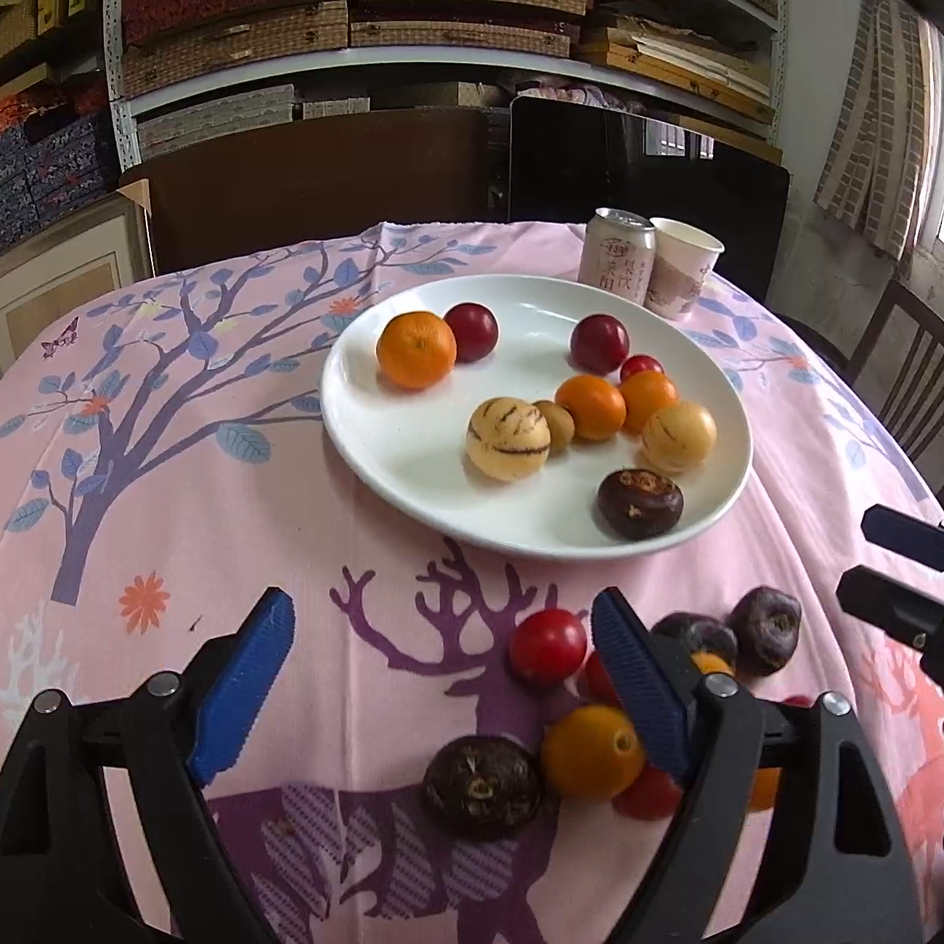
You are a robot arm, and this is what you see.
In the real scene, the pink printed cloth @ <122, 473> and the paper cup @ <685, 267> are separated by 46.5cm, point to point.
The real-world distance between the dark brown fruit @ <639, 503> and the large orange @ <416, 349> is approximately 15.3cm.
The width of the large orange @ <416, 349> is 4.9cm.
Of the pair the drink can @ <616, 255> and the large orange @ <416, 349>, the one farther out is the drink can.
